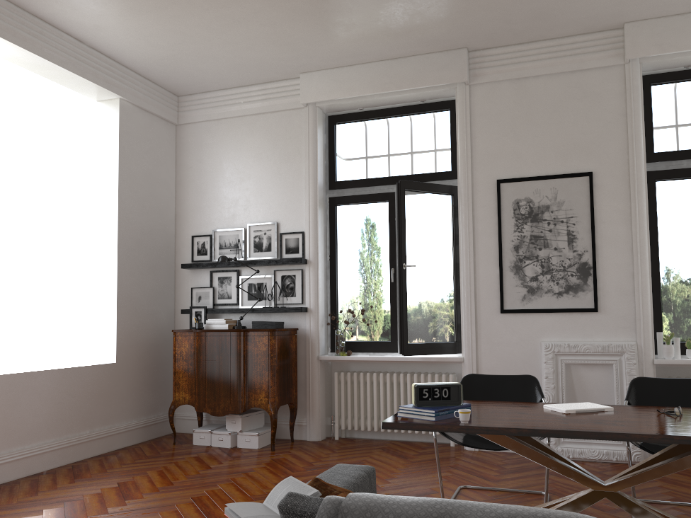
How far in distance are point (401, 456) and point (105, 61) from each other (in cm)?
489

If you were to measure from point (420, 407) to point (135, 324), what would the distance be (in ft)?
13.9

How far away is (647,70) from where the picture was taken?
6112 millimetres

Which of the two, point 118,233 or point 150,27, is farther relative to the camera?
point 118,233

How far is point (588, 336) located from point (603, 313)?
0.84 ft

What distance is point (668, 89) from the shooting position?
6082 mm

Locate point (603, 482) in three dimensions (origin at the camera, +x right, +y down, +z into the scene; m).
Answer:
(1.41, 1.22, 3.42)

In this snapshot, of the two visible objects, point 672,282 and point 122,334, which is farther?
point 122,334

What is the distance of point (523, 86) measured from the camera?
626cm

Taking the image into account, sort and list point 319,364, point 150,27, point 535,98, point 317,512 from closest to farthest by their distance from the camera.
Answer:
point 317,512
point 150,27
point 535,98
point 319,364

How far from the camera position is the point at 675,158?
19.6ft

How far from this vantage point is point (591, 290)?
5.87 meters

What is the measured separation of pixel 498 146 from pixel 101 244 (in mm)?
4205

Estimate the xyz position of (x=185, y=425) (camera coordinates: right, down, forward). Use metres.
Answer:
(-1.86, 1.93, 7.21)

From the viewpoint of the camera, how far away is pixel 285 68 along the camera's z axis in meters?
6.80

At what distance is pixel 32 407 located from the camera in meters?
5.36

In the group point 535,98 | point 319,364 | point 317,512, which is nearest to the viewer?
point 317,512

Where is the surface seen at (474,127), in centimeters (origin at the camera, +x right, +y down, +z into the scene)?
(130, -133, 639)

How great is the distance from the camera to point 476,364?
243 inches

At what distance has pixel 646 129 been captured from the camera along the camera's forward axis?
6090 mm

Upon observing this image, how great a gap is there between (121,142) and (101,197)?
2.01ft

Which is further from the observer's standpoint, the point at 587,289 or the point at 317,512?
the point at 587,289

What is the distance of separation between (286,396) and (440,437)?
1.68 m
